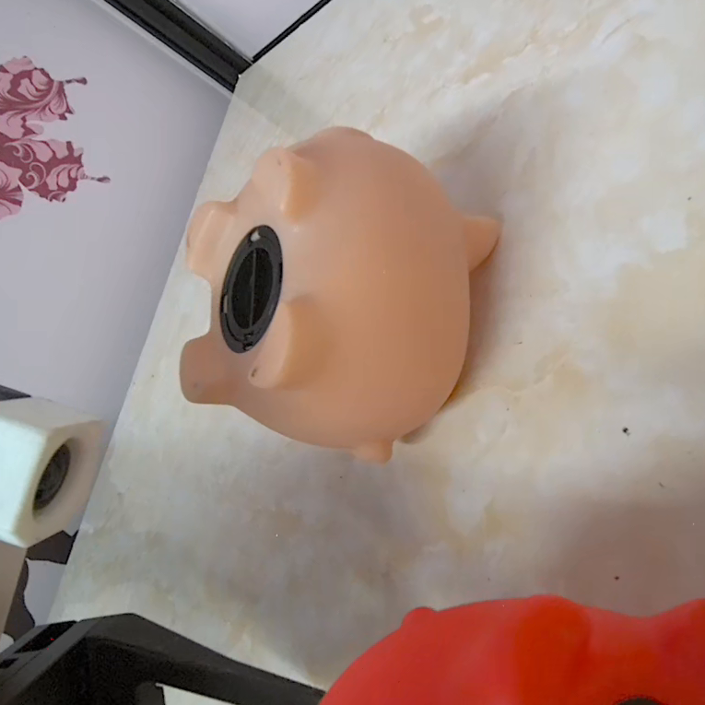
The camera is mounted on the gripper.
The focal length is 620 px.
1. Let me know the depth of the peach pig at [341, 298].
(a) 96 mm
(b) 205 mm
b
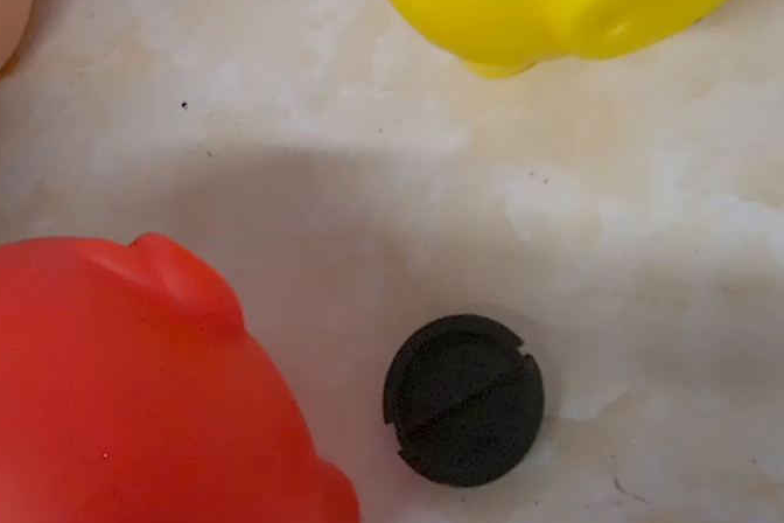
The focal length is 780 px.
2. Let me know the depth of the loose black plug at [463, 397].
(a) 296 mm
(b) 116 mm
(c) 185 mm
c
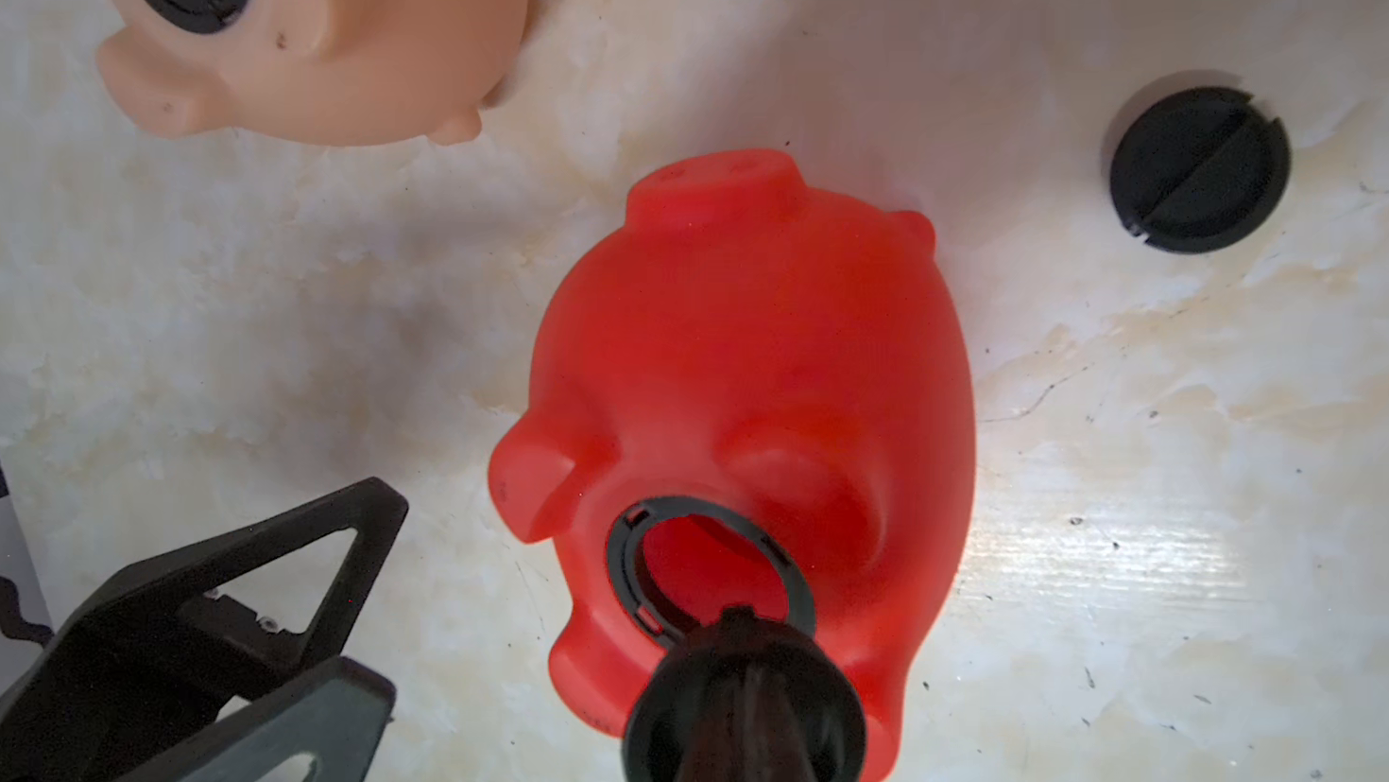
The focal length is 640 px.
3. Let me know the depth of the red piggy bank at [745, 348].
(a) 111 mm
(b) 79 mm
a
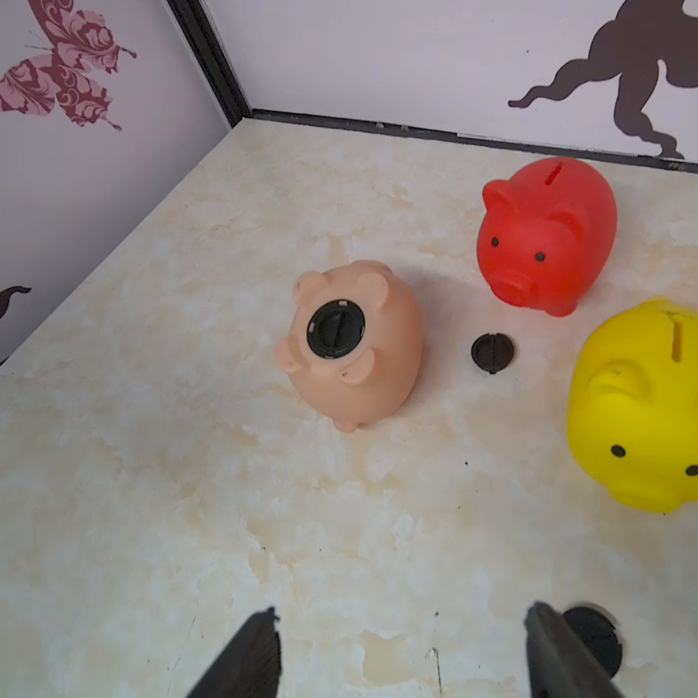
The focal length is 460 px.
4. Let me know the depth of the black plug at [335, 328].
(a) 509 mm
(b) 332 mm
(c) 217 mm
b
